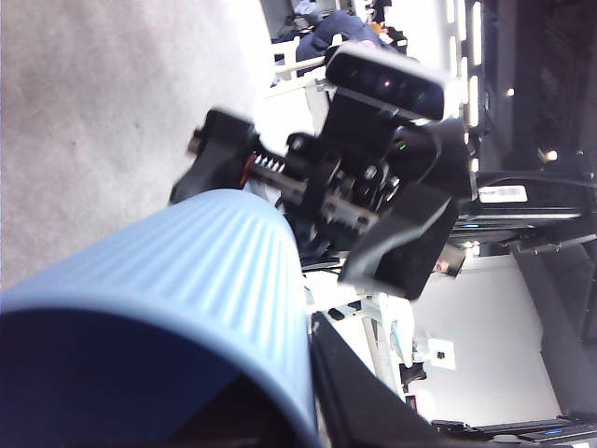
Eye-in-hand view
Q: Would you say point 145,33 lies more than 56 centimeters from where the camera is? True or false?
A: False.
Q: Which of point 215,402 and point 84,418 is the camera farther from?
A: point 84,418
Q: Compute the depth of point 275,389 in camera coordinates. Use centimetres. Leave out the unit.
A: 7
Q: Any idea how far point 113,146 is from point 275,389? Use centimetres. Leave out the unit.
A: 30
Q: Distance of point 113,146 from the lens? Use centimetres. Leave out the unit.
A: 32
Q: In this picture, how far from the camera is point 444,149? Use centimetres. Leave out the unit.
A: 22
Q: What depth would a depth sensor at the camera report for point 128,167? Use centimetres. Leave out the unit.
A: 34
